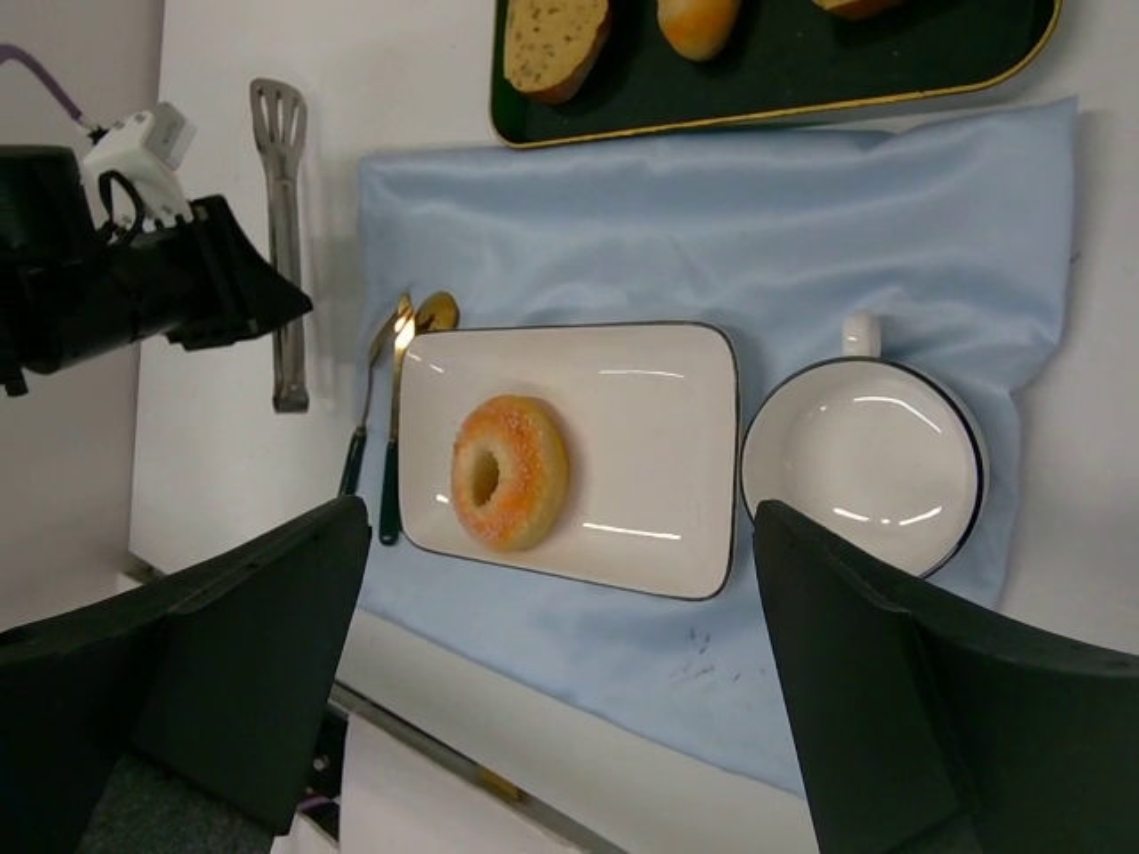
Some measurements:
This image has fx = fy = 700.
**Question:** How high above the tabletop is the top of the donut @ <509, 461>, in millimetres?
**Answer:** 47

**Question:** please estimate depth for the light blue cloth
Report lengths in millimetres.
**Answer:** 318

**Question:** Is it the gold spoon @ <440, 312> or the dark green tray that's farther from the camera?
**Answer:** gold spoon

